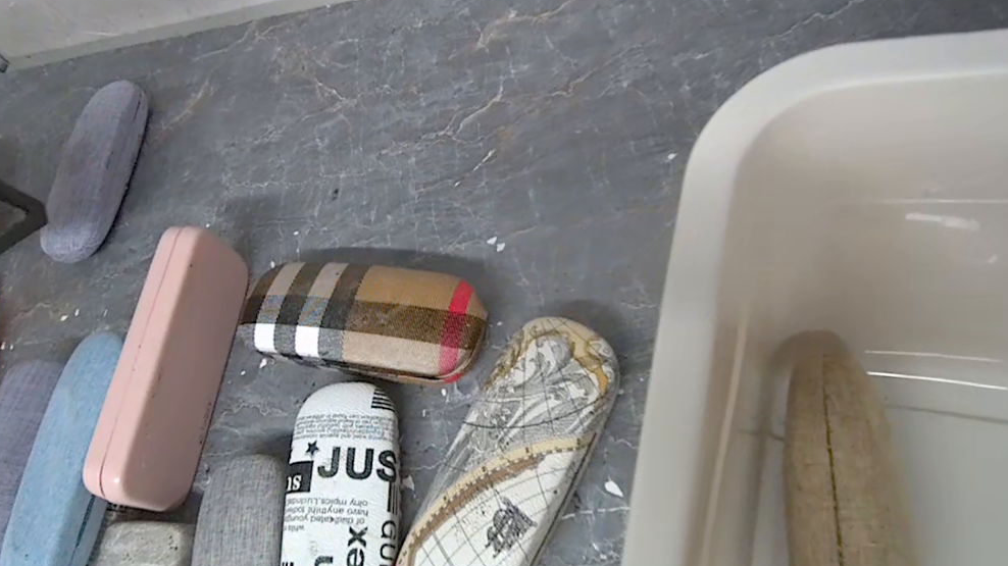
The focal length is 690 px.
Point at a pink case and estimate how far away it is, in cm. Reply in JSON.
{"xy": [152, 428], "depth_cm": 40.1}
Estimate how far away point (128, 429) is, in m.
0.388
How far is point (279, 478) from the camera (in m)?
0.380
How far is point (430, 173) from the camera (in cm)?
45.2
